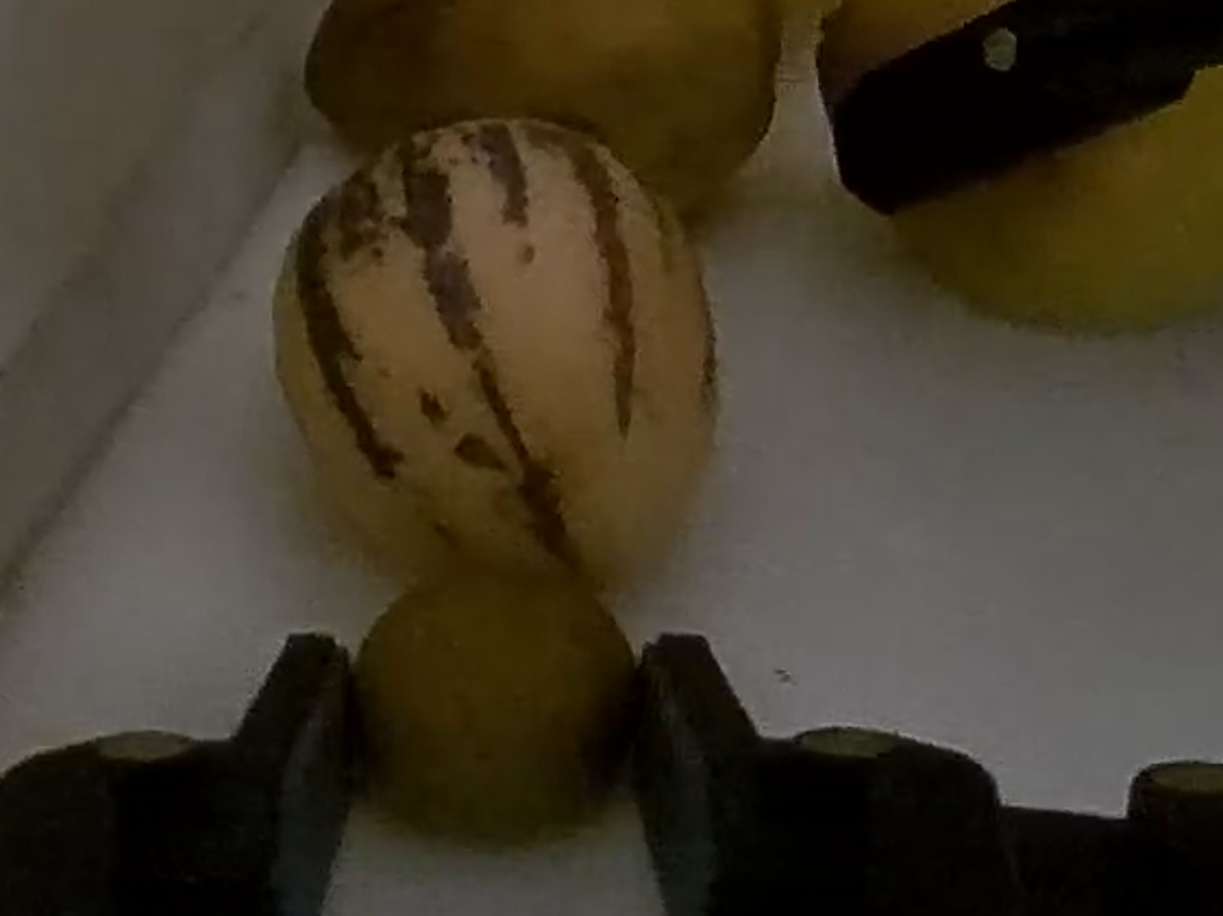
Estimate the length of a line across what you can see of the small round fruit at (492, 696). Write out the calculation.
Real size ≈ 2.7 cm
Opposite edges: (485, 845), (498, 571)
Apparent size = √((498 - 485)² + (845 - 571)²) = 274 px
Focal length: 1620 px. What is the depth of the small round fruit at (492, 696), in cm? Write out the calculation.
Depth = focal length · real size / apparent size = 1620 · 2.7 / 274 = 16.0 cm
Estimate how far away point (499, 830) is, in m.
0.153
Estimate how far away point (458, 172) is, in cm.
16.8
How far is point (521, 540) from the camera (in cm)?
16.4
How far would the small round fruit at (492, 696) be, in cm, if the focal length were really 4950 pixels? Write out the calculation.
Depth = focal length · real size / apparent size = 4950 · 2.7 / 274 = 48.8 cm
